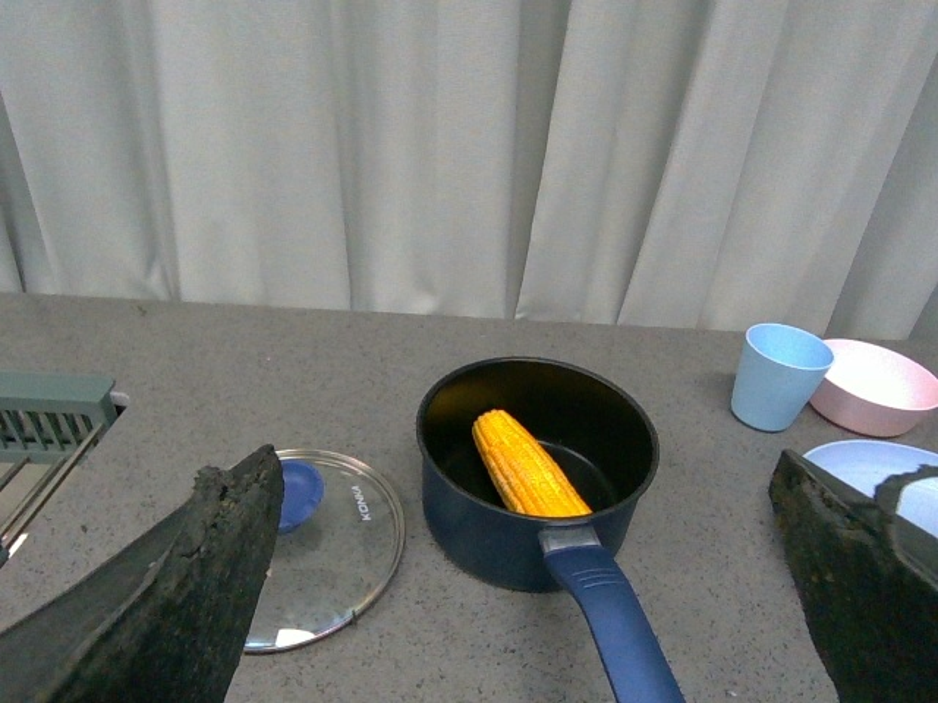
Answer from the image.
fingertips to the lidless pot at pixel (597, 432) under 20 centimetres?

no

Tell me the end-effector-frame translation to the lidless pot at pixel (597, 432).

9.5 centimetres to the right; 22.2 centimetres down; 30.4 centimetres forward

